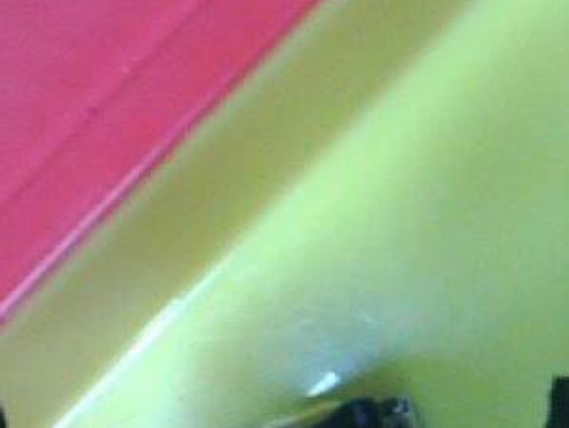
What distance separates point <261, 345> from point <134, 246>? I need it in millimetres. 33 mm
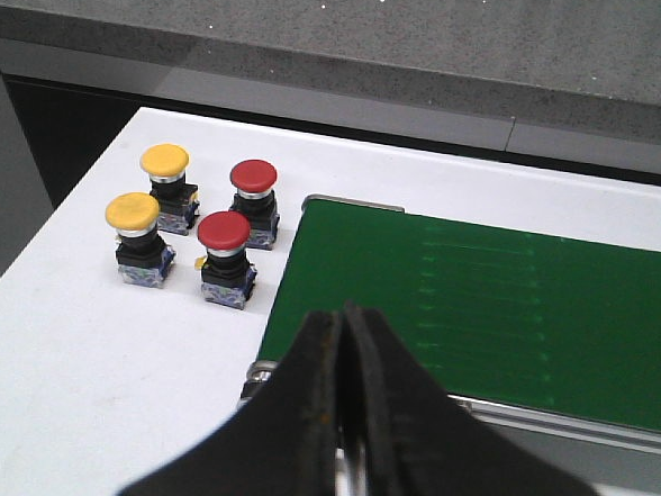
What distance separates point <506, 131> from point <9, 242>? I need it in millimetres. 773 mm
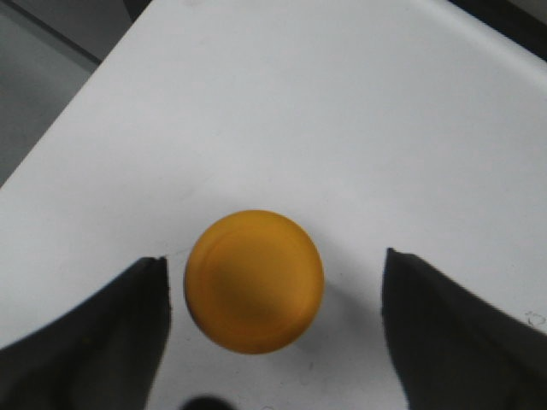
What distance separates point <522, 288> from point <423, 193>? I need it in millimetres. 63 mm
